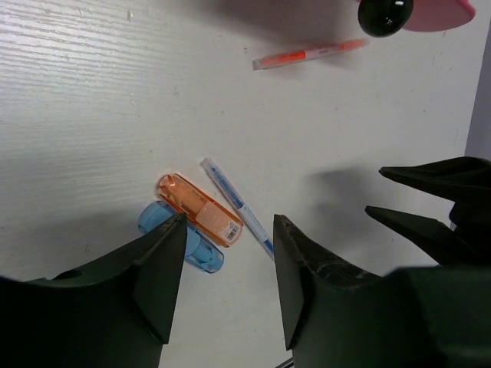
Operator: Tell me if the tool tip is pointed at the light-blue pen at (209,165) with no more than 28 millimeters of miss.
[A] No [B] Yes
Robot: A
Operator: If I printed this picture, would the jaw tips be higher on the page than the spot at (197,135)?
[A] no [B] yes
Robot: A
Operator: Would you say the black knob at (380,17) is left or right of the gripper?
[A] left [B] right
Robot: B
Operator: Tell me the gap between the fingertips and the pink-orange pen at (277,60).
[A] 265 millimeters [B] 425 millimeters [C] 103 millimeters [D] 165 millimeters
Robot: D
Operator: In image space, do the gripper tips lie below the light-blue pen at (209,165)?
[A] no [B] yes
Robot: B
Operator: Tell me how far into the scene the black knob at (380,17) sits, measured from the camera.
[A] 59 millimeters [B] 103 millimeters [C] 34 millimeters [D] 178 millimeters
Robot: D
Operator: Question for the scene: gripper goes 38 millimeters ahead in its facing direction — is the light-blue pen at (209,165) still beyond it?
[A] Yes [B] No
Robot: A
